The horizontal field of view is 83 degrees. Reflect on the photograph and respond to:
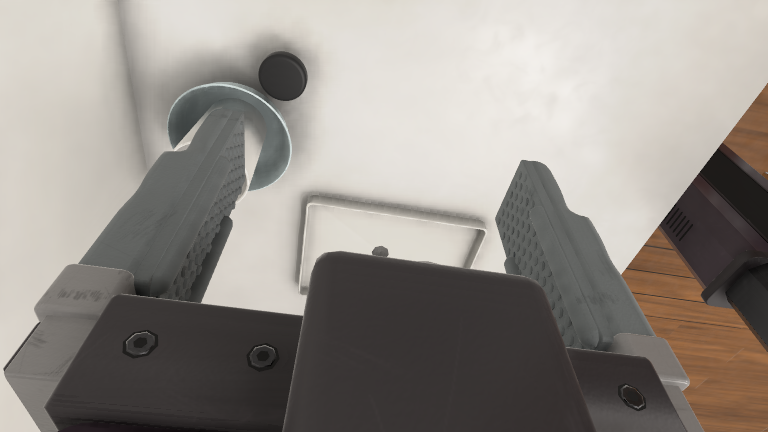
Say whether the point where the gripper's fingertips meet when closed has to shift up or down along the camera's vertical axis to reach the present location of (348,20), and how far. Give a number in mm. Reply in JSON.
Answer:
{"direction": "up", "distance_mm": 177}

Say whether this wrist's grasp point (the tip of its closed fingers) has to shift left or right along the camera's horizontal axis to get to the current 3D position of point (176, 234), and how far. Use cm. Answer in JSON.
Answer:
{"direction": "left", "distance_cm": 4.4}

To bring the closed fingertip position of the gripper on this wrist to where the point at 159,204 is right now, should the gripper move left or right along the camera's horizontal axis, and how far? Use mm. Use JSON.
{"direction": "left", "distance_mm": 51}

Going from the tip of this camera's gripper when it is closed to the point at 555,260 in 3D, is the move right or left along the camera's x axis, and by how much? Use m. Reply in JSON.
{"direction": "right", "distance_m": 0.047}

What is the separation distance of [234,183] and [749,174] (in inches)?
40.91

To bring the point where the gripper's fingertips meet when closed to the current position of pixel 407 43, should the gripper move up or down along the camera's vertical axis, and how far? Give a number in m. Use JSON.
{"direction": "up", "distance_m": 0.159}

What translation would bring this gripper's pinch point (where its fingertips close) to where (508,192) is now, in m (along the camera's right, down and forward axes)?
(0.047, 0.008, 0.004)

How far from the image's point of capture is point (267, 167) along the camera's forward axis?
0.517 meters

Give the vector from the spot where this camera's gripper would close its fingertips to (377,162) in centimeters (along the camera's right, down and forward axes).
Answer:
(-0.7, -4.9, 38.0)

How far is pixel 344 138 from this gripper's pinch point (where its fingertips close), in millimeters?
370

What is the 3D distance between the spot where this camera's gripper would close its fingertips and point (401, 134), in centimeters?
36.5

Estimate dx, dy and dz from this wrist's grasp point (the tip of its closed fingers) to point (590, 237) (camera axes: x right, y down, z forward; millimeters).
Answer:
(59, 23, -34)

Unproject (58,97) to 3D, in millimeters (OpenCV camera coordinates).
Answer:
(-266, -97, 359)

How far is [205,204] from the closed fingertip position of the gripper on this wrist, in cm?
6.7

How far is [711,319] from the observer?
2.143 meters

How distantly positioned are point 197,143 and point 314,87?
1.226ft

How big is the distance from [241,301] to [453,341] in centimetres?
70.5

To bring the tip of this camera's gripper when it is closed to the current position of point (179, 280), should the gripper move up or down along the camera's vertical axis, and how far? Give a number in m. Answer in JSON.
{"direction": "down", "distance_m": 0.032}

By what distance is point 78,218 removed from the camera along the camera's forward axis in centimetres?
41.3

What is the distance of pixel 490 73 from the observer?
46.7 cm
